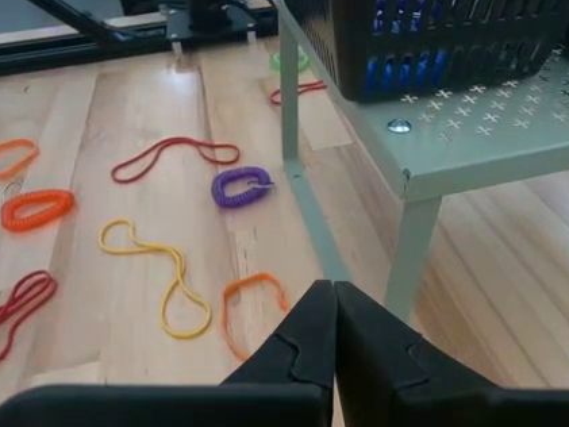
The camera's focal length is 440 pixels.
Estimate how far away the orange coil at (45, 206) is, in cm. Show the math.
Real size ≈ 6.2 cm
Edge pixels: (0, 218), (73, 200)
Size in pixels = sqrt((73 - 0)^2 + (218 - 200)^2) = 75 px
Depth = focal length * real size / size in pixels = 440 * 6.2 / 75 = 36.4 cm
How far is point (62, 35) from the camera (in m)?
0.639
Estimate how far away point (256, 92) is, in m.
0.521
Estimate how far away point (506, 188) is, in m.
0.371
